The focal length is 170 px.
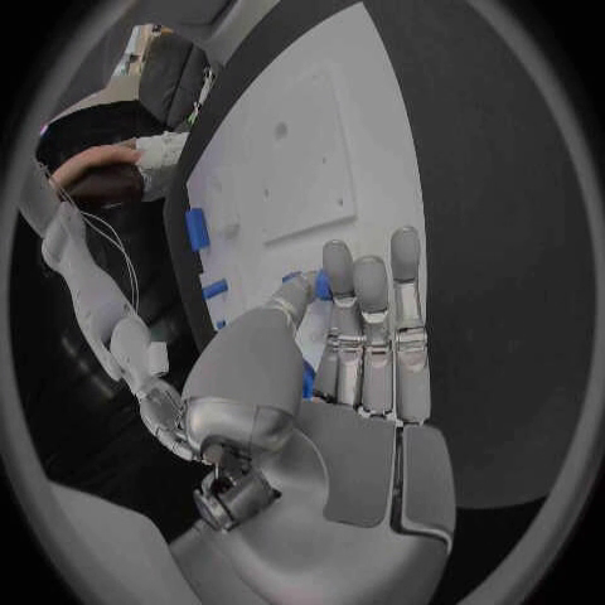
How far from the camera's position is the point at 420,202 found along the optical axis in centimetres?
9.5

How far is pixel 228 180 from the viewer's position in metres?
0.181

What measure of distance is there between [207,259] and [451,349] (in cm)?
37.4

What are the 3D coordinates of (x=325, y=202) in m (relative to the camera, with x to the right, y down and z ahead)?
(0.016, -0.064, 0.126)

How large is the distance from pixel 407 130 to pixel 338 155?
0.176 ft

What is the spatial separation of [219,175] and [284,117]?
100mm

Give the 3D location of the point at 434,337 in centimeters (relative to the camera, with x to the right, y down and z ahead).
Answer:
(10.8, 2.3, 11.8)

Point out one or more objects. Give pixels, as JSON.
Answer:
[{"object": "blue peg", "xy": [308, 378]}]

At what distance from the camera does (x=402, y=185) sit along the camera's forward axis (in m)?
0.098

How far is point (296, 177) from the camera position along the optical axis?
13.3 cm

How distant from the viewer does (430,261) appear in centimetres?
10.5

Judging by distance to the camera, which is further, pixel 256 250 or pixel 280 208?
pixel 256 250

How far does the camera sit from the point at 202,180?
0.235m

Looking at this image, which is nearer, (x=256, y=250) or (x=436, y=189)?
(x=436, y=189)

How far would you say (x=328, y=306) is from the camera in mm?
164

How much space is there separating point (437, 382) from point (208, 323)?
48.3cm

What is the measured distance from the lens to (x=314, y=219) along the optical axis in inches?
5.37
